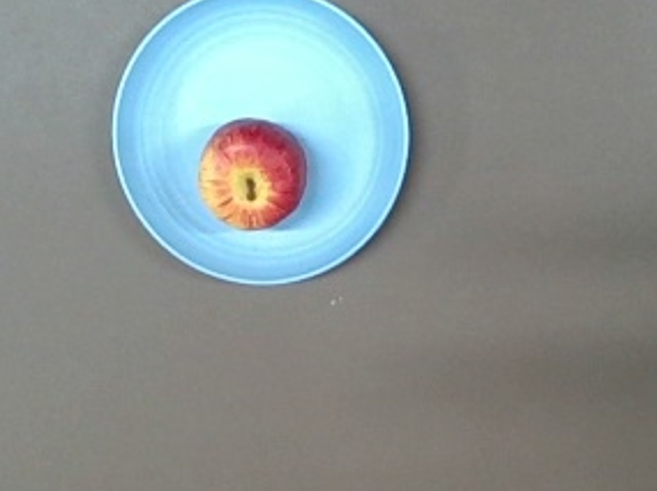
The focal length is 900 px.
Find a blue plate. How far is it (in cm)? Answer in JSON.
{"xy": [326, 70], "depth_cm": 60.5}
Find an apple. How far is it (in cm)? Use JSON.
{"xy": [250, 174], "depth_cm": 56.3}
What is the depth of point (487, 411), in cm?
66.0
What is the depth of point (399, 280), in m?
0.642
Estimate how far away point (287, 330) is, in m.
0.650
